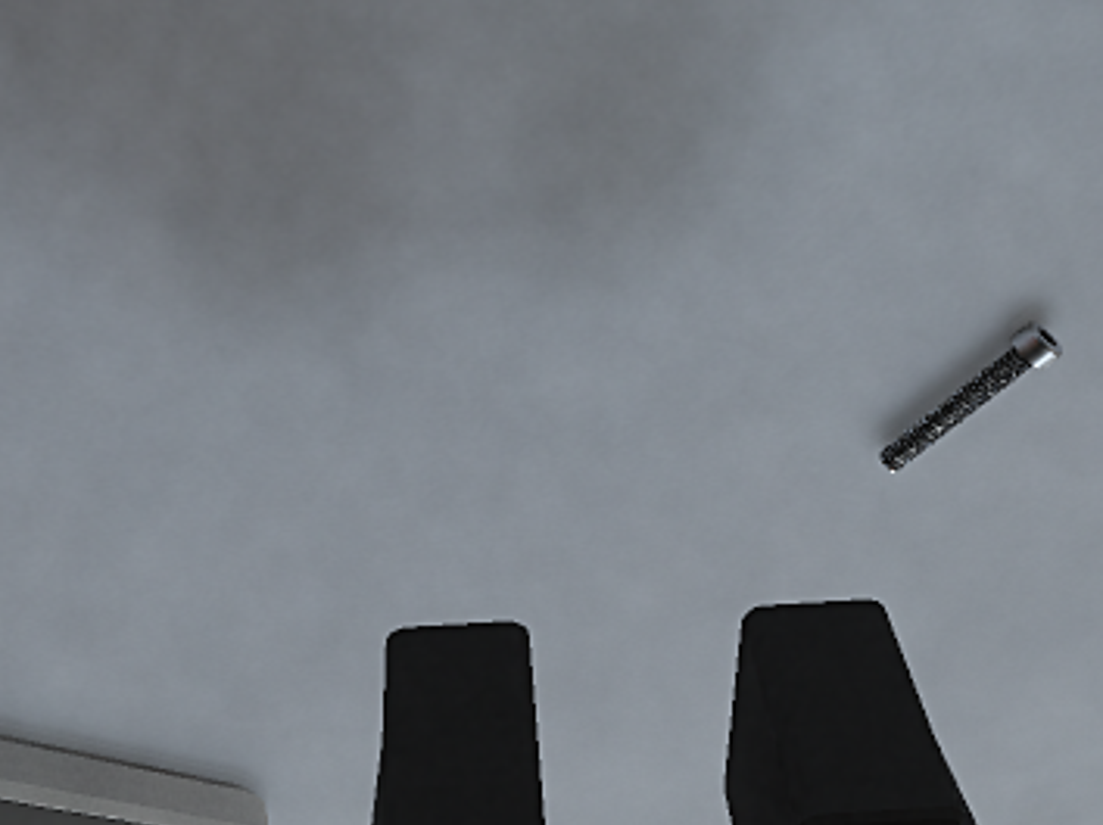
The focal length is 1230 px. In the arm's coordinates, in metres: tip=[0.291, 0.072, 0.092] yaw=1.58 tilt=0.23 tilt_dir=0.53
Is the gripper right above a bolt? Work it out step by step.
Bolt: at (979, 387)
Going straight down, the gripper lands at: (546, 379)
Gap right in the picture ≈ 0.047 m
Gap up in the picture ≈ -0.009 m
Picture right, in the arm's axes = (cos(yaw), sin(yaw)) = (cos(1.58), sin(1.58)) = (-0.009, 1.000)
Picture up, in the arm's axes = (-sin(yaw), cos(yaw)) = (-1.000, -0.009)
Move = gap right · picture right + gap up · picture up = 0.047 · (-0.009, 1.000) + (-0.009) · (-1.000, -0.009) = (0.009, 0.047) m
Target = tip + move = (0.291, 0.072) + (0.009, 0.047) = (0.300, 0.119) m
Length of the move = √(0.009² + 0.047²) = 0.048 m
Lined up (within 0.02 m)? 0.048 ≥ 0.02, so no
